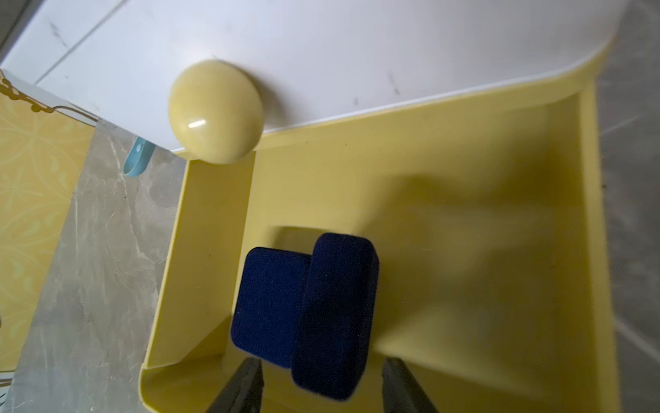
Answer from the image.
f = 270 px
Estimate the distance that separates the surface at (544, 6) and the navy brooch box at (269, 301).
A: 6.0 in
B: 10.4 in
A: 6.0 in
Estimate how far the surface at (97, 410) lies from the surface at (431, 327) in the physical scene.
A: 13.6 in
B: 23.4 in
A: 13.6 in
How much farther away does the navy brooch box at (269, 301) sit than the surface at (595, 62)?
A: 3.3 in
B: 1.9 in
A: 3.3 in
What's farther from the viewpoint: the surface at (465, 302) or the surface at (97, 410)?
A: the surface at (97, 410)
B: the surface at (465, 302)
A: the surface at (97, 410)
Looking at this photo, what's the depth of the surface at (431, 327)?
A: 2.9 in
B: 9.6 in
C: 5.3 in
C: 5.3 in
